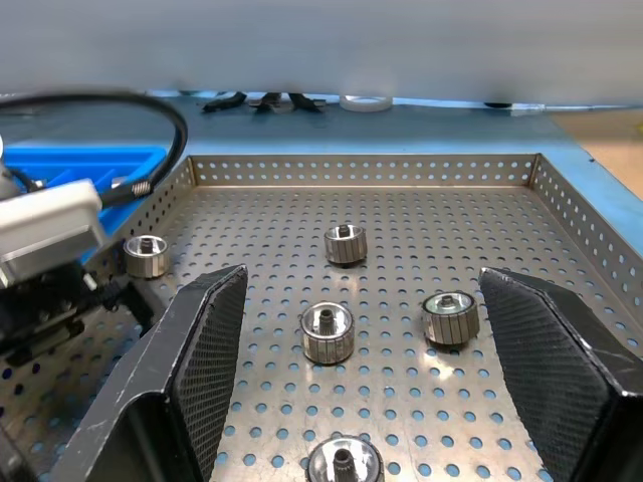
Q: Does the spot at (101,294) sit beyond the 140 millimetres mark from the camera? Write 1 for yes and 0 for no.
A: 1
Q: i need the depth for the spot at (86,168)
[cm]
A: 45 centimetres
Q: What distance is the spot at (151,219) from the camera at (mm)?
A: 387 millimetres
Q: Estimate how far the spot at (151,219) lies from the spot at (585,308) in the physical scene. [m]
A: 0.38 metres
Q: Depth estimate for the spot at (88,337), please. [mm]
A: 280 millimetres
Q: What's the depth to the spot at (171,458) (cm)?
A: 6 centimetres
